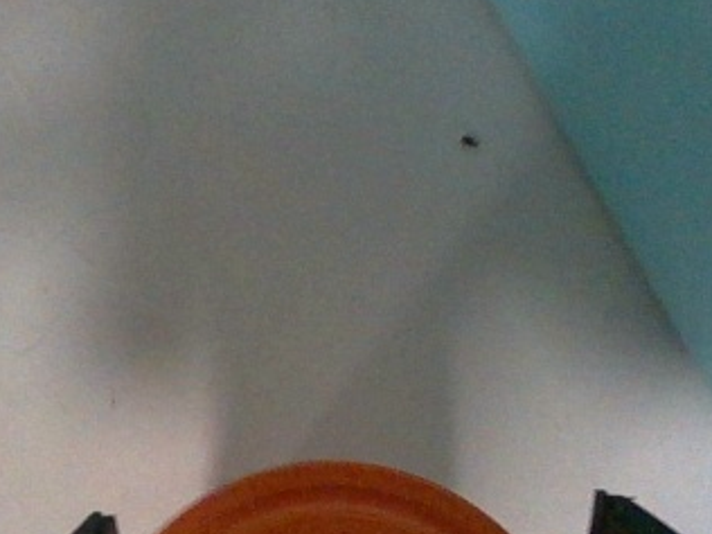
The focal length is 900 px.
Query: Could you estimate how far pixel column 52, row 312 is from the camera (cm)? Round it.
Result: Roughly 16cm from the viewpoint.
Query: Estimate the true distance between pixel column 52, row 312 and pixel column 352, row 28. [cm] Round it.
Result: About 8cm, straight-line.
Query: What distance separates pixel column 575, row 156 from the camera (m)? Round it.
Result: The camera is 0.18m from pixel column 575, row 156.
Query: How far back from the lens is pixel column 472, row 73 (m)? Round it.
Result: It's roughly 0.18m from the lens.
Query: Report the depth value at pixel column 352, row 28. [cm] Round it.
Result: Its depth is about 19cm.
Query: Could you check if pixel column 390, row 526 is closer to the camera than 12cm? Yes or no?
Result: yes
